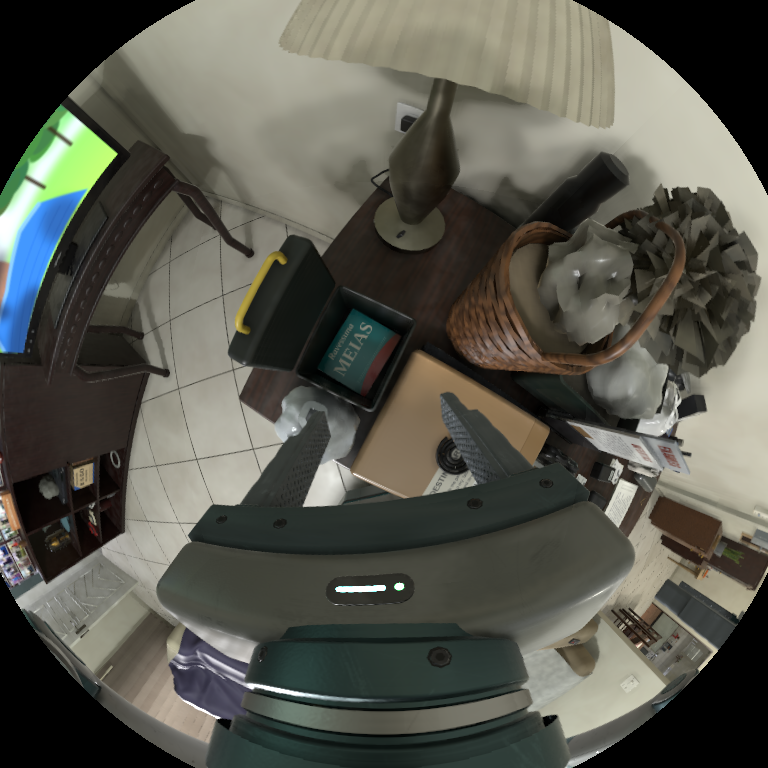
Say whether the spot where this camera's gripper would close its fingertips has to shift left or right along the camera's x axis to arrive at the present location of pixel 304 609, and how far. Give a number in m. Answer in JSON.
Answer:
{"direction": "left", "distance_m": 0.017}

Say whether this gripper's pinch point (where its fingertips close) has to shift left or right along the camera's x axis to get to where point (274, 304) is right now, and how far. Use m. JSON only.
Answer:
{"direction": "left", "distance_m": 0.109}

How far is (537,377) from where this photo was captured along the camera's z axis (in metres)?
0.398

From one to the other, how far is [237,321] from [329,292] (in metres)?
0.166

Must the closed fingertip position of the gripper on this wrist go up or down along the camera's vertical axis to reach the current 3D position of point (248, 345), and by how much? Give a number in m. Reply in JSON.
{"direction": "up", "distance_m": 0.064}

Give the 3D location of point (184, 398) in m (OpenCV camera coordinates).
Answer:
(-1.201, 0.087, 1.227)

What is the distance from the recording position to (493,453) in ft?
0.344

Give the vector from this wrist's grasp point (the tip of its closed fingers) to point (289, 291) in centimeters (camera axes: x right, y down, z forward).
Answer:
(-9.8, -12.2, 3.7)

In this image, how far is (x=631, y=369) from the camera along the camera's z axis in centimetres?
27.2

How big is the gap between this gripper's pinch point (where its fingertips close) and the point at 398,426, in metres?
0.227

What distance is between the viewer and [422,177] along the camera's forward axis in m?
0.273

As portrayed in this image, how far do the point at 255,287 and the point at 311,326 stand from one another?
140 millimetres

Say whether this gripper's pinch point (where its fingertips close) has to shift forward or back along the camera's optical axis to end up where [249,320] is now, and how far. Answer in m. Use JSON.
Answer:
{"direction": "forward", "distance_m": 0.024}

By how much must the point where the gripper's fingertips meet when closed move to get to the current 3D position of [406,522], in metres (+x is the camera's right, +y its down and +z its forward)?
(0.006, 0.012, -0.144)

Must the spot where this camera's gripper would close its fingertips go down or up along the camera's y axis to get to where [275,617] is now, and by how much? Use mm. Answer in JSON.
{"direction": "down", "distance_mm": 23}

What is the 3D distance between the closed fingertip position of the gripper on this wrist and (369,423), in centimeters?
29.1

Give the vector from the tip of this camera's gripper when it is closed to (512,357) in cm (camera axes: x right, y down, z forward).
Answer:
(15.8, -5.8, 8.2)

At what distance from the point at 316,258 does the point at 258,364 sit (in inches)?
5.25

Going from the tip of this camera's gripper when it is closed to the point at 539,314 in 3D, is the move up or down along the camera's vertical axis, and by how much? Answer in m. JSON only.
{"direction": "up", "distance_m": 0.107}

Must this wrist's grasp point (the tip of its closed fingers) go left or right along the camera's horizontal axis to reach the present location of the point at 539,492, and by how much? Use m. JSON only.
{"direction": "right", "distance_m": 0.045}
